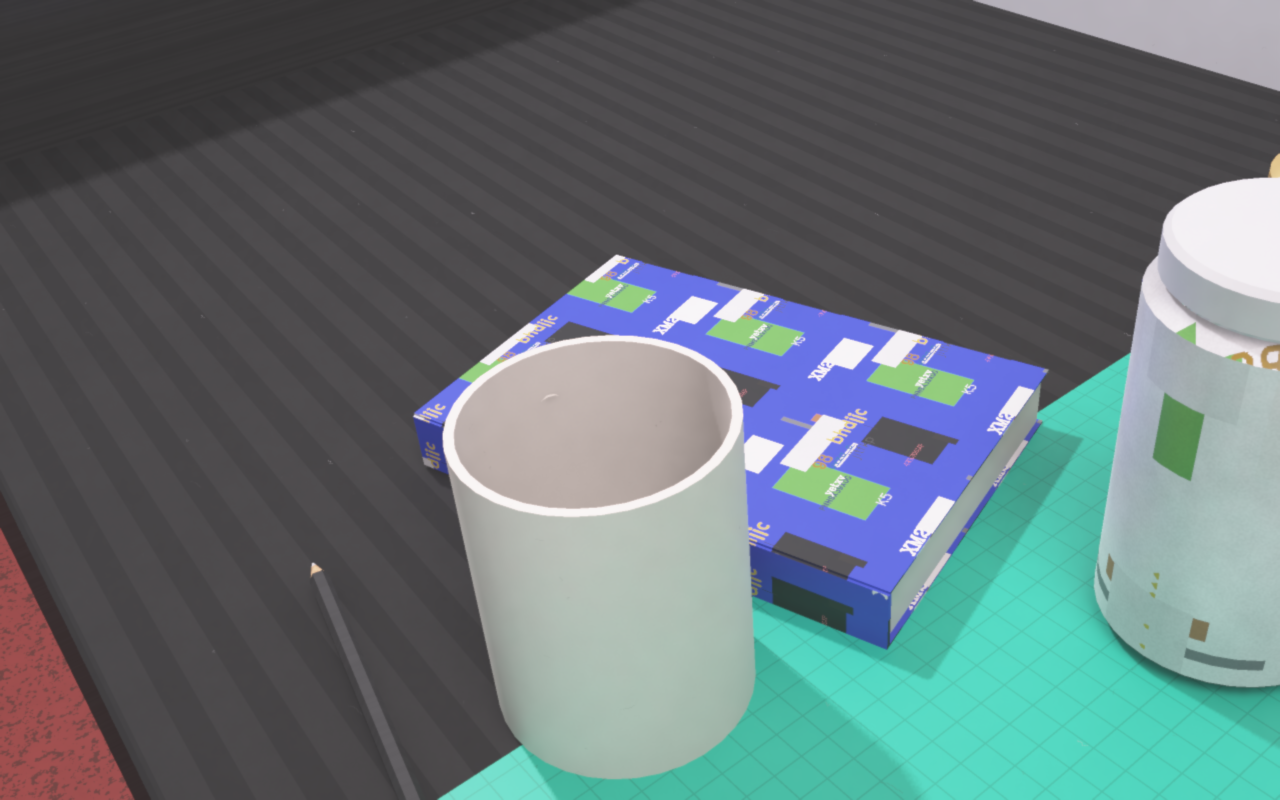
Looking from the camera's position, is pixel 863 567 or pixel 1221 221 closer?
pixel 1221 221

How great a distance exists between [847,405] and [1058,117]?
1.138 ft

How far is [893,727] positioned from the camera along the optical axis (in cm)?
40.7

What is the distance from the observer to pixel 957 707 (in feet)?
1.349

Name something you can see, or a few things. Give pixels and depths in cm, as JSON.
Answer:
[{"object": "mug", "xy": [613, 586], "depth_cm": 35.3}]

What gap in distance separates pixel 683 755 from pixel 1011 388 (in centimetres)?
20.1

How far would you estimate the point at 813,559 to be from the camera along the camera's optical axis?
0.434 m

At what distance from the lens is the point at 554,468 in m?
0.429

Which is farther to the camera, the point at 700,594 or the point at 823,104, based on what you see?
the point at 823,104

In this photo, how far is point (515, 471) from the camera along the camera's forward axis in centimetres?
41.8

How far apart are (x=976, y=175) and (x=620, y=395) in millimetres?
368

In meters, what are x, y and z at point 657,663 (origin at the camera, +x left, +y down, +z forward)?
(-0.005, 0.076, 0.373)

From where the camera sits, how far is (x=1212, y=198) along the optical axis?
0.371 m

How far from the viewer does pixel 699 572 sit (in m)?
0.363

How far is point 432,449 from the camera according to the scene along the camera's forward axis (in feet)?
1.731

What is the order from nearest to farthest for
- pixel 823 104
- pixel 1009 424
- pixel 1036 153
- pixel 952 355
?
pixel 1009 424 → pixel 952 355 → pixel 1036 153 → pixel 823 104

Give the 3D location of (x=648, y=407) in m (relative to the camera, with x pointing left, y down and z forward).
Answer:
(-0.003, 0.002, 0.417)
